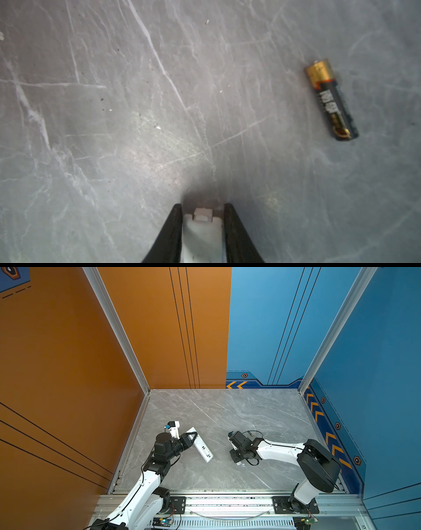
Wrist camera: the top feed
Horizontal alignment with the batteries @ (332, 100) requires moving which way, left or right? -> From what I can see, right.
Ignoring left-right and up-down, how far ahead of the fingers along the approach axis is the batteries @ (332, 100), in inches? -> 0.5 in from the fingertips.
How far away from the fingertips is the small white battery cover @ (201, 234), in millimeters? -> It measures 12 mm.
